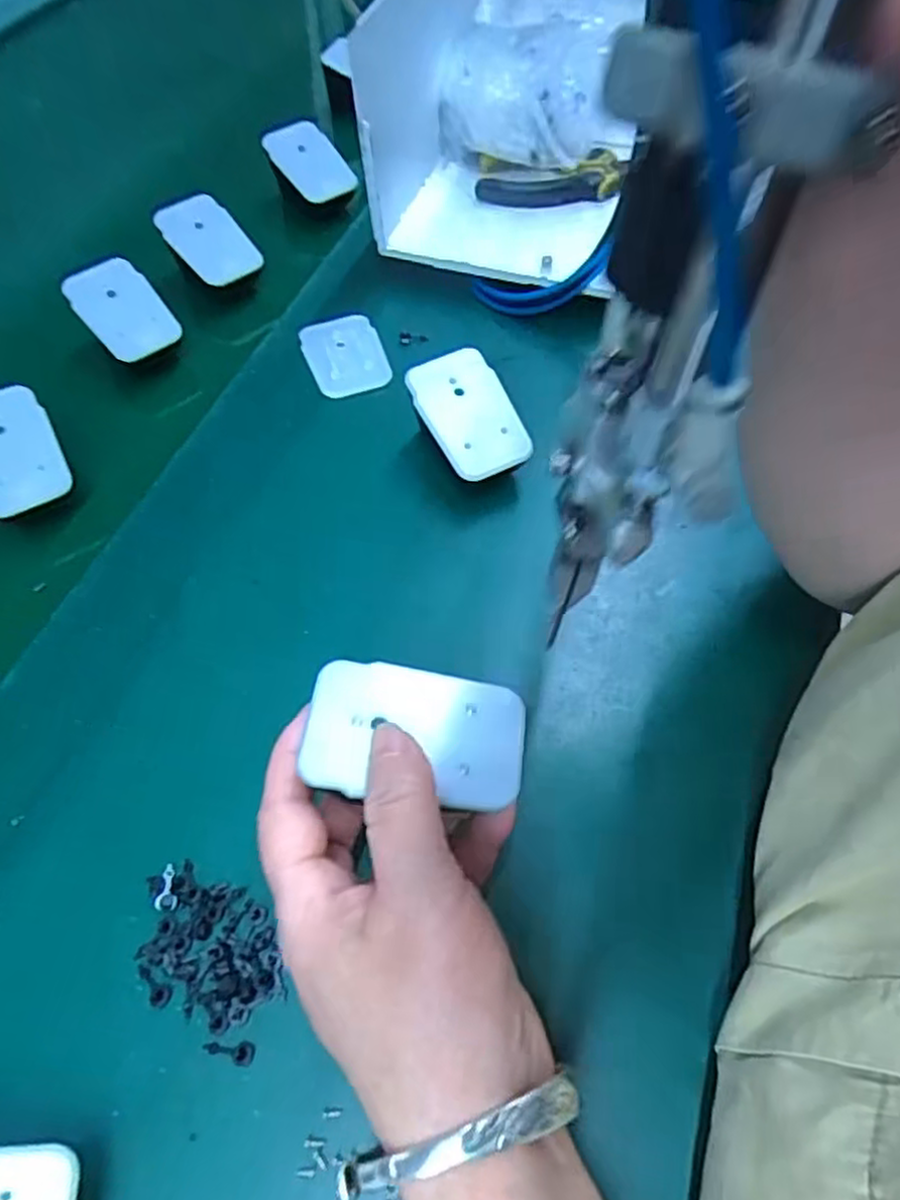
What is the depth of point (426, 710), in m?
0.231
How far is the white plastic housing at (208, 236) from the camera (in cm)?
48.7
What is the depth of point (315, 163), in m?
0.535
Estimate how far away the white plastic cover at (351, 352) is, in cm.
44.6
